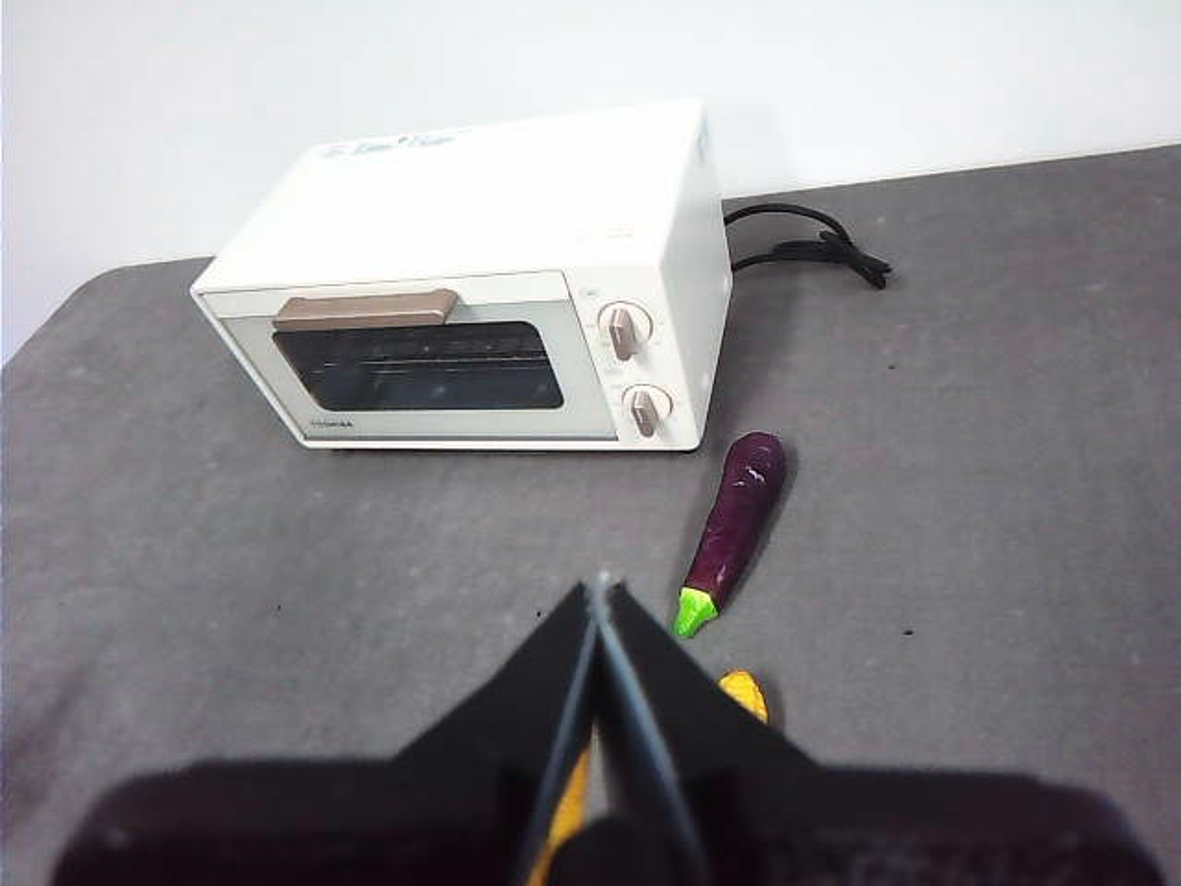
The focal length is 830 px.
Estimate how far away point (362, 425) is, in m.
0.702
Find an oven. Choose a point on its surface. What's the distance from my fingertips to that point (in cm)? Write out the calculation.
Where the fingertips would meet: at (604, 601), depth ≈ 13.4 cm
Oven: at (482, 285), depth ≈ 55.2 cm
Forward = object depth - fingertip depth = 55.2 - 13.4 = 41.8 cm
Right of the fingertips ≈ -8.1 cm
Down from the fingertips ≈ -12.9 cm
Distance = √(forward² + right² + down²) = √(41.8² + (-8.1)² + (-12.9)²) = 44.5 cm
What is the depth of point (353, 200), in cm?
65.2
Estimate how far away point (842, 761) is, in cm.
47.9
